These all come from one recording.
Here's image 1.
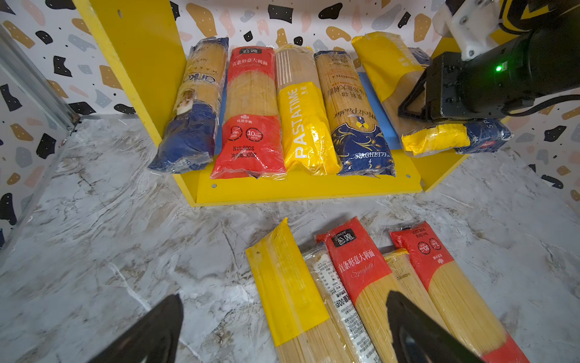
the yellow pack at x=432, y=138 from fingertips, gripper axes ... right 0.20 metres; up 0.03 metres; forward 0.21 metres
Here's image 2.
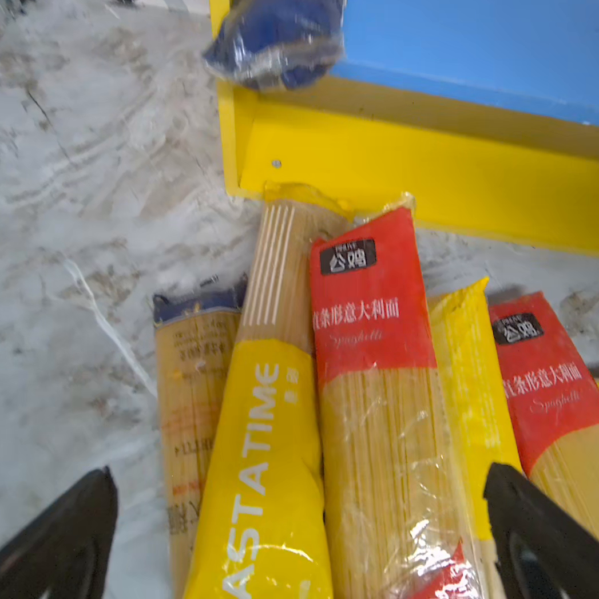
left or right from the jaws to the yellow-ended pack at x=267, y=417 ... left
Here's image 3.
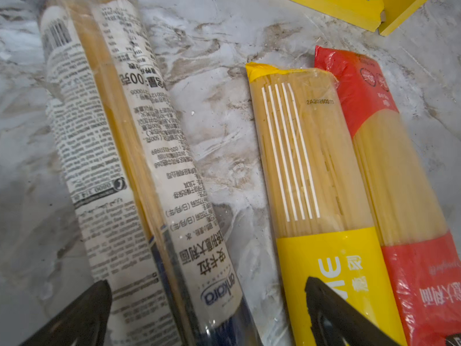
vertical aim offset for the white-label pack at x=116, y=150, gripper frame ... up 0.05 metres
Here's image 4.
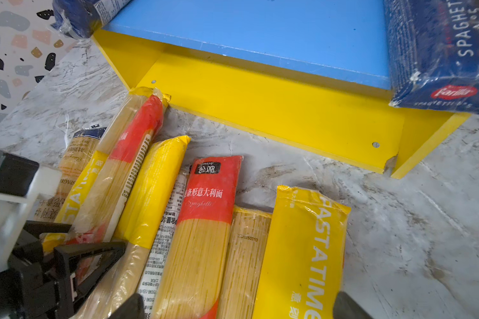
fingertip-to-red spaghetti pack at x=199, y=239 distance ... 0.18 metres
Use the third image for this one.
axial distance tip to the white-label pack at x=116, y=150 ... 0.05 metres
